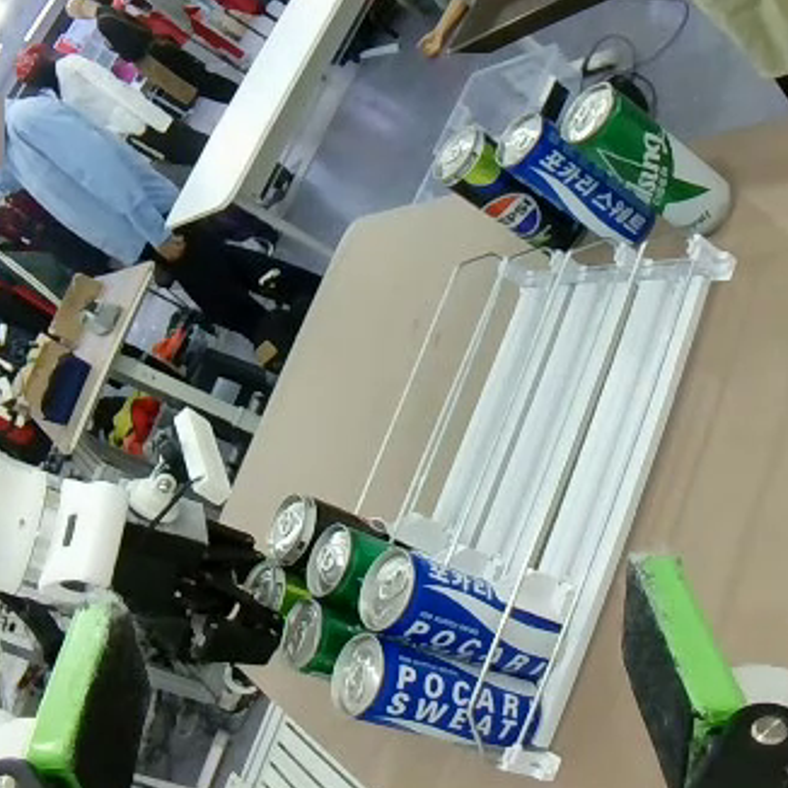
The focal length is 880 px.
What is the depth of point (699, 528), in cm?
52.6
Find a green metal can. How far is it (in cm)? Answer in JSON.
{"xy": [315, 634], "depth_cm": 55.5}
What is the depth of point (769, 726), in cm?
10.0
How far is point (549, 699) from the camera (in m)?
0.545
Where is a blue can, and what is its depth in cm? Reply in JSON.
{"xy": [419, 603], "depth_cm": 49.5}
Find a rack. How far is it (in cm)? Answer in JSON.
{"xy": [520, 501], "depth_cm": 66.5}
